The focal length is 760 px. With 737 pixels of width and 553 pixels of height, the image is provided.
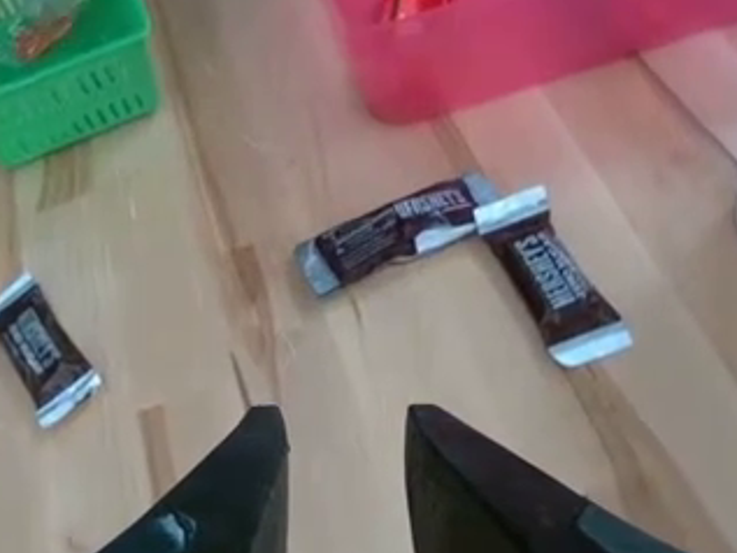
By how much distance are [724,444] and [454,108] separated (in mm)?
188

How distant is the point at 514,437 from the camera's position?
0.281 metres

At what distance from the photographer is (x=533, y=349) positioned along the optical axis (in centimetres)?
29.9

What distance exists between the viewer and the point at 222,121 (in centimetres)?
38.6

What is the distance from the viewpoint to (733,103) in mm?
354

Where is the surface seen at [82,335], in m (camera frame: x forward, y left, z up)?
(0.325, 0.128, -0.026)

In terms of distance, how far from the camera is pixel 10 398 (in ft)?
1.021

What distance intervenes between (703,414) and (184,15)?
0.341 m

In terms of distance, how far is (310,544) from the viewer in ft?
0.873

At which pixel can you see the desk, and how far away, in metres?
(205, 254), 0.342 metres

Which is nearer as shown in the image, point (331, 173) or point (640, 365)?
point (640, 365)

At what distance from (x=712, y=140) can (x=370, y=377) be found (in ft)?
0.598

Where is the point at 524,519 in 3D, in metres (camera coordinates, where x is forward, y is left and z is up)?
(0.072, -0.015, -0.023)

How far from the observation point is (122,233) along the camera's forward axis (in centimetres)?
35.4

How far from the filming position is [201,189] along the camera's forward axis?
14.31 inches

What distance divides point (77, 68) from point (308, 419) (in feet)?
0.646

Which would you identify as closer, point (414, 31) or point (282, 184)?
point (414, 31)
